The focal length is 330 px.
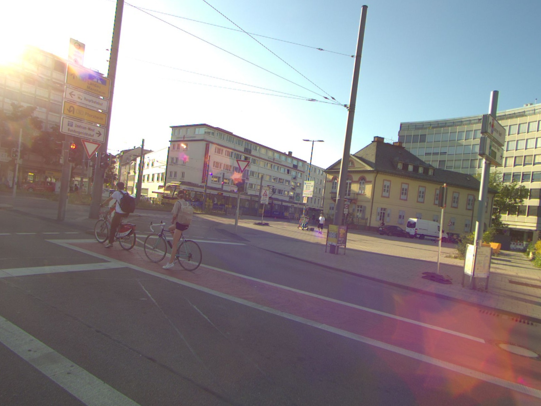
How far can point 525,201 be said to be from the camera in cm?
6705

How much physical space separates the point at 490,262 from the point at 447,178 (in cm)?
5317

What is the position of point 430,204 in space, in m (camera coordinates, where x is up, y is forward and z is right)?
(-0.26, 55.06, 26.11)

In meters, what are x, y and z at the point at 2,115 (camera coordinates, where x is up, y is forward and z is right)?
(10.26, 40.37, -32.89)

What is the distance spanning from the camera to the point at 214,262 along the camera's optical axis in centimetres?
926

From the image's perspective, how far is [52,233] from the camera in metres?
9.96

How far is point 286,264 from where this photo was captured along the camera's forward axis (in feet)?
35.2

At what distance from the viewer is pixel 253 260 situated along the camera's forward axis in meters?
10.8

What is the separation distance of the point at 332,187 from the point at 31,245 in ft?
171

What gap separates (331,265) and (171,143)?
65084mm

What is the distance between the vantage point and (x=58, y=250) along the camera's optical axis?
768 cm

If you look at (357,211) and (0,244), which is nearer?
(0,244)

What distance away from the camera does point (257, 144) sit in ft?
256

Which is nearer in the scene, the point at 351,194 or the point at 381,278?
the point at 381,278

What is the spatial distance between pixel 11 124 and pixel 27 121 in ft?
7.57

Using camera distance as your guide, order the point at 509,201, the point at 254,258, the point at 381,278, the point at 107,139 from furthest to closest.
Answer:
the point at 509,201 > the point at 107,139 > the point at 254,258 > the point at 381,278

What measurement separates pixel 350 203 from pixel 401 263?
4016cm

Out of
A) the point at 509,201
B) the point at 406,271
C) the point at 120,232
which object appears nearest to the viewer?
the point at 120,232

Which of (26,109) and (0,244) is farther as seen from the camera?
(26,109)

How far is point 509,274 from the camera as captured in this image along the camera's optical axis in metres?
14.5

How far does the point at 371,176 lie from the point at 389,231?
11795 millimetres

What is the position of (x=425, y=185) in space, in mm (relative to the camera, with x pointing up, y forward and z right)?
(2754, 54569, 25009)

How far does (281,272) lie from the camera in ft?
30.0
